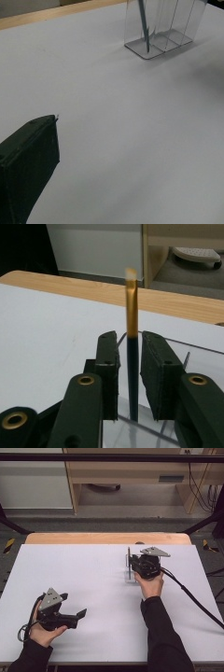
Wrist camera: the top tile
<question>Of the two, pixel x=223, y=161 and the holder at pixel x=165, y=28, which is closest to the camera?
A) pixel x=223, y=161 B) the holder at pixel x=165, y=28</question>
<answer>A</answer>
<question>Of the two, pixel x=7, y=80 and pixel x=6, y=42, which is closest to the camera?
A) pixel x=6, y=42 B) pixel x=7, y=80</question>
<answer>B</answer>
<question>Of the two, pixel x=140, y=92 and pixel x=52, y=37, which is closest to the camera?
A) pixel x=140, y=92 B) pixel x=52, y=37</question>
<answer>A</answer>
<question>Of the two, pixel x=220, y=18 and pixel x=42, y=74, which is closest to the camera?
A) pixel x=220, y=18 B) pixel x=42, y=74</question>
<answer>B</answer>
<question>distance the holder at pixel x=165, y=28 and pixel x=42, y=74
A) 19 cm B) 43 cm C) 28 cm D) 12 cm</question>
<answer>A</answer>
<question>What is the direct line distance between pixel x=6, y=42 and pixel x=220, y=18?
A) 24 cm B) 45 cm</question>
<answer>B</answer>
